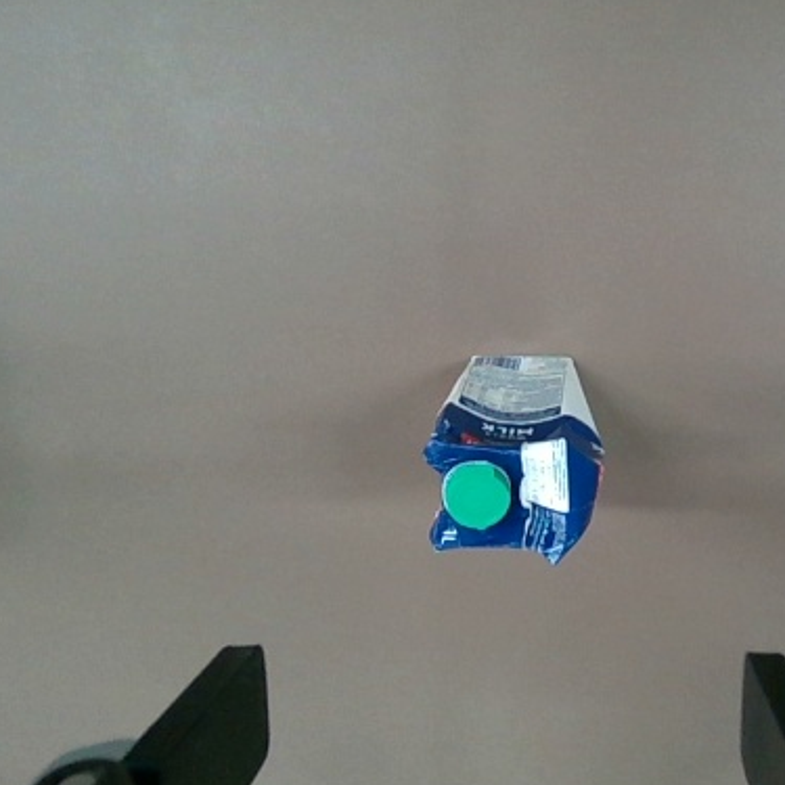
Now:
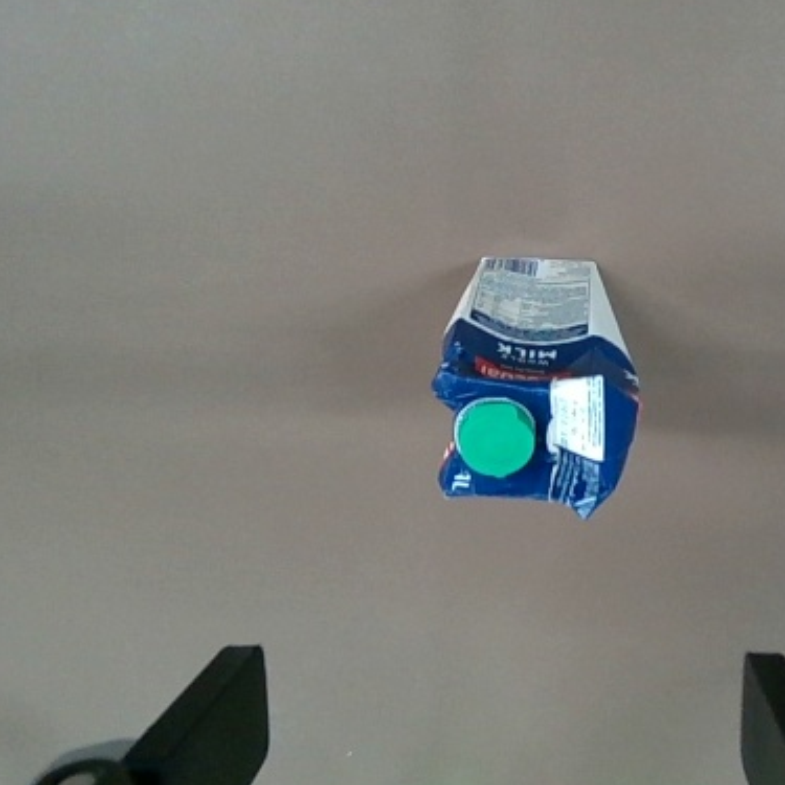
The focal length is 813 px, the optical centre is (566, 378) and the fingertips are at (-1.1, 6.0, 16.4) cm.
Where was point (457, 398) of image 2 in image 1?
[444, 463]
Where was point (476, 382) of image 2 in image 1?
[459, 447]
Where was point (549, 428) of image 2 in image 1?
[522, 485]
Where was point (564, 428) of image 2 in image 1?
[534, 485]
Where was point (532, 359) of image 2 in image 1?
[512, 435]
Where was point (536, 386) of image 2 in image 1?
[510, 449]
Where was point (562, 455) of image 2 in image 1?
[533, 509]
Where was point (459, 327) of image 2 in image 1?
[449, 409]
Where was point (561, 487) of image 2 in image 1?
[533, 536]
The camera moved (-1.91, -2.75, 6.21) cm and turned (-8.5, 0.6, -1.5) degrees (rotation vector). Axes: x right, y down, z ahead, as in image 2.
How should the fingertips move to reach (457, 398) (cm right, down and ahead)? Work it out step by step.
Match in image 1: (444, 463)
Lens distortion: small
Without the rotation = (444, 463) rotated by (8.5, -0.6, 1.5) degrees = (435, 339)
Parallax in y = 339 - 398 = -59 px
Pixels from centre = 339 - 378 = -39 px
Depth = (focal length · move down - pixels from centre · move ahead) / parallax = (813 · (-2.75) - (-39) · 6.21) / (-59) = (-2235.75 - (-242.19)) / (-59) = -1993.56 / (-59) = 33.8 cm
Right of the camera = (x - centre x) · depth / focal length = (457 - 566) · 33.8 / 813 = -4.5 cm
Down from the camera = (y - centre y) · depth / focal length = (398 - 378) · 33.8 / 813 = 0.8 cm
Offset = (right, down, depth) - fingertips = (-4.5, 0.8, 33.8) - (-1.1, 6.0, 16.4) = (-3.4, -5.2, 17.4) cm
Between the fingers? no
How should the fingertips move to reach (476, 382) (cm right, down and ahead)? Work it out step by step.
Match in image 1: (459, 447)
Lens distortion: small
Without the rotation = (459, 447) rotated by (8.5, -0.6, 1.5) degrees = (450, 323)
Parallax in y = 323 - 382 = -59 px
Pixels from centre = 323 - 378 = -55 px
Depth = (focal length · move down - pixels from centre · move ahead) / parallax = (813 · (-2.75) - (-55) · 6.21) / (-59) = (-2235.75 - (-341.55)) / (-59) = -1894.2 / (-59) = 32.1 cm
Right of the camera = (x - centre x) · depth / focal length = (476 - 566) · 32.1 / 813 = -3.6 cm
Down from the camera = (y - centre y) · depth / focal length = (382 - 378) · 32.1 / 813 = 0.2 cm
Offset = (right, down, depth) - fingertips = (-3.6, 0.2, 32.1) - (-1.1, 6.0, 16.4) = (-2.5, -5.8, 15.7) cm
Between the fingers? no
